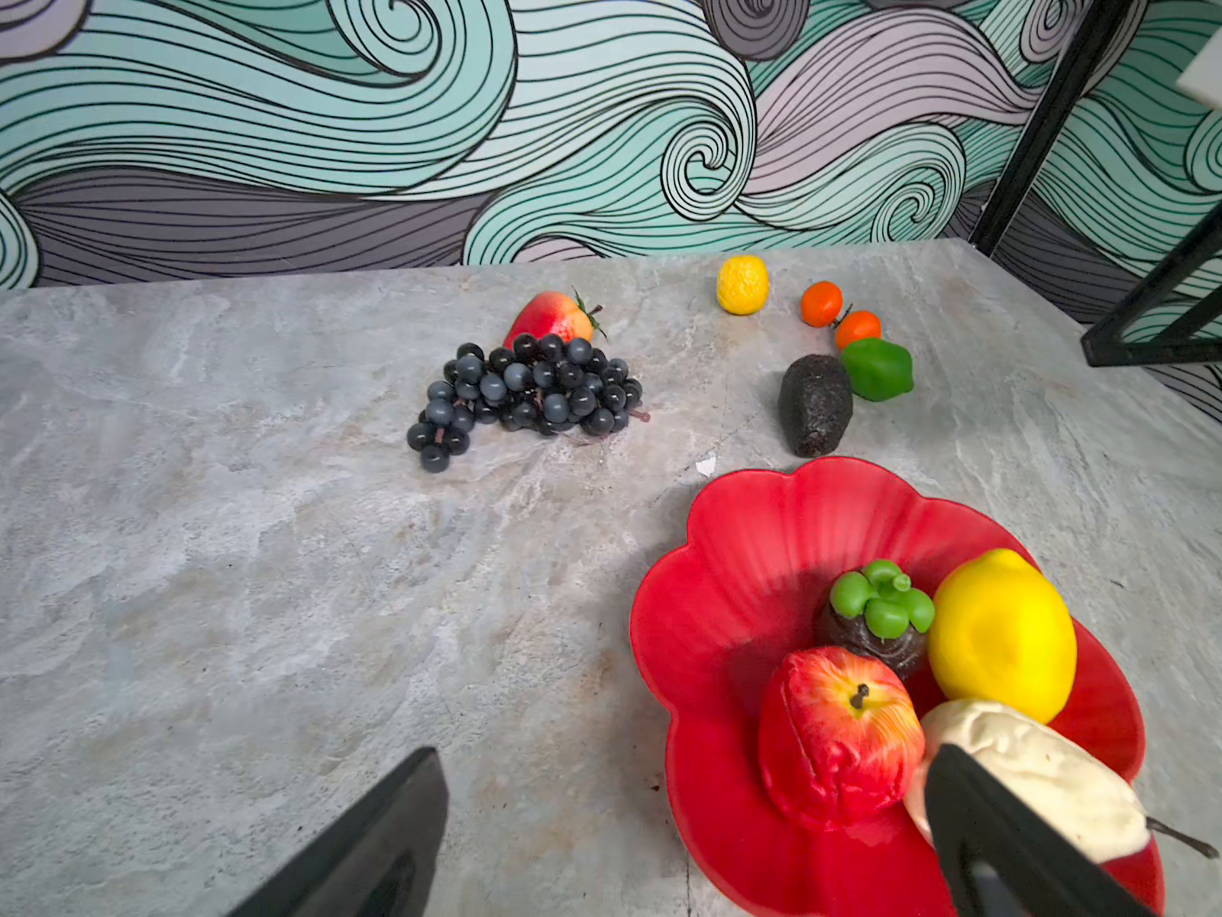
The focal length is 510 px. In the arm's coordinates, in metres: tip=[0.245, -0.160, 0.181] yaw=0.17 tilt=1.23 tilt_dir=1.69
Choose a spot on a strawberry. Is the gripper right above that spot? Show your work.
Strawberry: at (551, 313)
Where the gripper would land: (622, 902)
Offset right in the picture ~ -0.084 m
Offset up in the picture ~ 0.342 m
Picture right, in the arm's axes = (cos(yaw), sin(yaw)) = (cos(0.17), sin(0.17)) = (0.986, 0.169)
Picture up, in the arm's axes = (-sin(yaw), cos(yaw)) = (-0.169, 0.986)
Move = offset right * picture right + offset up * picture up = -0.084 * (0.986, 0.169) + 0.342 * (-0.169, 0.986) = (-0.141, 0.323) m
Goal = tip + move = (0.245, -0.160) + (-0.141, 0.323) = (0.104, 0.163) m
Length of the move = sqrt((-0.141)**2 + 0.323**2) = 0.352 m
Lined up (within 0.02 m)? 0.352 >= 0.02, so no
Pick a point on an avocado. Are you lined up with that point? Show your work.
Avocado: at (815, 403)
Where the gripper would land: (622, 902)
Offset right in the picture ~ 0.123 m
Offset up in the picture ~ 0.276 m
Picture right, in the arm's axes = (cos(yaw), sin(yaw)) = (cos(0.17), sin(0.17)) = (0.986, 0.169)
Picture up, in the arm's axes = (-sin(yaw), cos(yaw)) = (-0.169, 0.986)
Move = offset right * picture right + offset up * picture up = 0.123 * (0.986, 0.169) + 0.276 * (-0.169, 0.986) = (0.075, 0.293) m
Goal = tip + move = (0.245, -0.160) + (0.075, 0.293) = (0.320, 0.133) m
Length of the move = sqrt(0.075**2 + 0.293**2) = 0.302 m
Lined up (within 0.02 m)? 0.302 >= 0.02, so no
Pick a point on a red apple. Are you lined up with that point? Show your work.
Red apple: at (841, 740)
Where the gripper would land: (622, 902)
Offset right in the picture ~ 0.080 m
Offset up in the picture ~ 0.041 m
Picture right, in the arm's axes = (cos(yaw), sin(yaw)) = (cos(0.17), sin(0.17)) = (0.986, 0.169)
Picture up, in the arm's axes = (-sin(yaw), cos(yaw)) = (-0.169, 0.986)
Move = offset right * picture right + offset up * picture up = 0.080 * (0.986, 0.169) + 0.041 * (-0.169, 0.986) = (0.072, 0.054) m
Goal = tip + move = (0.245, -0.160) + (0.072, 0.054) = (0.317, -0.106) m
Length of the move = sqrt(0.072**2 + 0.054**2) = 0.090 m
Lined up (within 0.02 m)? 0.090 >= 0.02, so no
